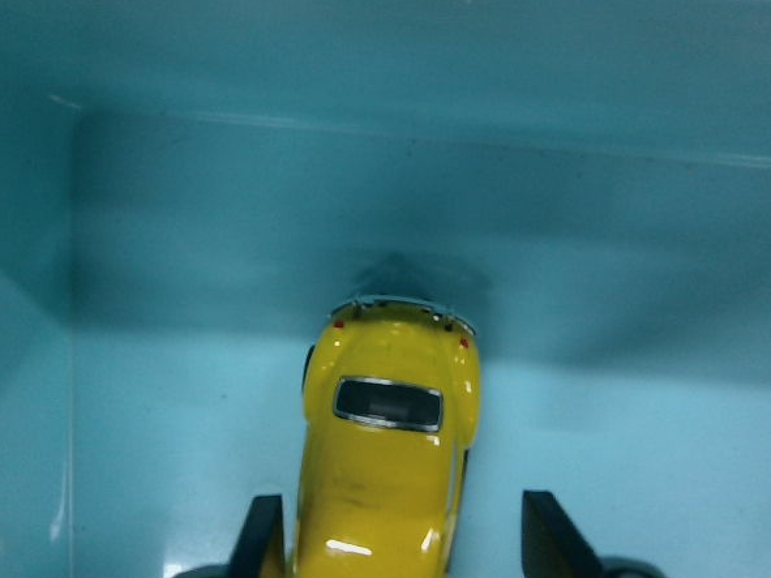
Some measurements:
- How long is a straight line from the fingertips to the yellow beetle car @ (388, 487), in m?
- 0.022m
